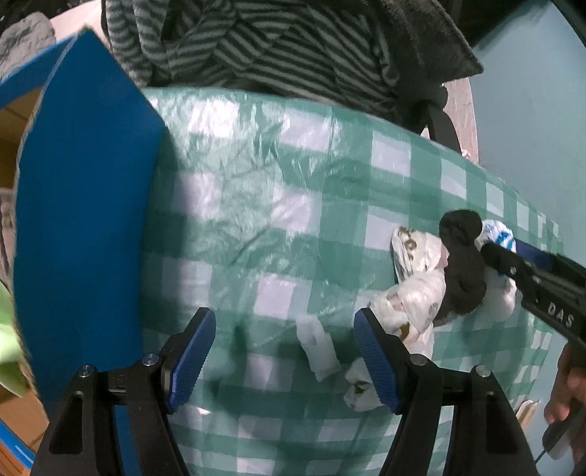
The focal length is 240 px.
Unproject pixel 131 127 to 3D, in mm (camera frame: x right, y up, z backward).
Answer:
(-92, 65, -106)

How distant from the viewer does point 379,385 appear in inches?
2.94

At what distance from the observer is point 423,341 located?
0.444ft

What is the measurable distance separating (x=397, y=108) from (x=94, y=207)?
0.413 metres

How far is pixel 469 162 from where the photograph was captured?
0.186 meters

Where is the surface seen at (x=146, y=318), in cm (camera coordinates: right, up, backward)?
(-10.6, -5.8, -14.6)

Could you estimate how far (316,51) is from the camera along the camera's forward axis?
10.72 inches

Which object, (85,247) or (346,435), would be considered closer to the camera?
(85,247)

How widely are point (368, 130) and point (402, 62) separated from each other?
17.6cm

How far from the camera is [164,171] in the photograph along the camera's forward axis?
151 mm

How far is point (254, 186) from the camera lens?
0.158 m

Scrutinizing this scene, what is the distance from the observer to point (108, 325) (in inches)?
3.91

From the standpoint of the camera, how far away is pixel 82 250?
3.09 inches

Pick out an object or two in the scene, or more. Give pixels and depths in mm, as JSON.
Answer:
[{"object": "black sock", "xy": [462, 269], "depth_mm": 142}, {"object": "blue cardboard box", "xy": [83, 202], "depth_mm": 77}, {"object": "bench", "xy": [269, 186], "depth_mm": 159}, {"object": "small white plastic scrap", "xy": [320, 352], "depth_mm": 160}]

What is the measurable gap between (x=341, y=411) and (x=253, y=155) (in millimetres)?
212

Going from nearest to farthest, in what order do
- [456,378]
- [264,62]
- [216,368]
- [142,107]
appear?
[456,378]
[142,107]
[216,368]
[264,62]

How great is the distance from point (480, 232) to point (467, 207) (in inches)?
1.94

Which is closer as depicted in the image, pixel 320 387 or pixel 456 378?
pixel 456 378
